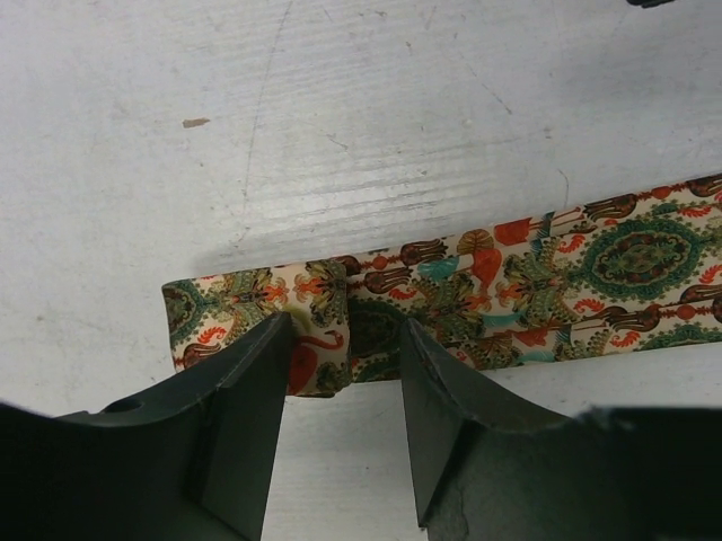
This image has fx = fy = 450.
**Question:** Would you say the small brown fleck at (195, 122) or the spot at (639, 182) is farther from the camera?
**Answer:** The small brown fleck at (195, 122).

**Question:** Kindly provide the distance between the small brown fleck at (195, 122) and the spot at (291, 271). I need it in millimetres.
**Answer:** 91 millimetres.

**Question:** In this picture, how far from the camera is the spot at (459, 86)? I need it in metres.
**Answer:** 0.174 metres.

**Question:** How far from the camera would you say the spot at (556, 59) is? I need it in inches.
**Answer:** 6.6 inches.

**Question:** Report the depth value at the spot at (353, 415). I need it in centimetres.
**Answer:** 19.5 centimetres.

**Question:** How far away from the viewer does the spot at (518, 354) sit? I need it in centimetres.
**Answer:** 17.6 centimetres.

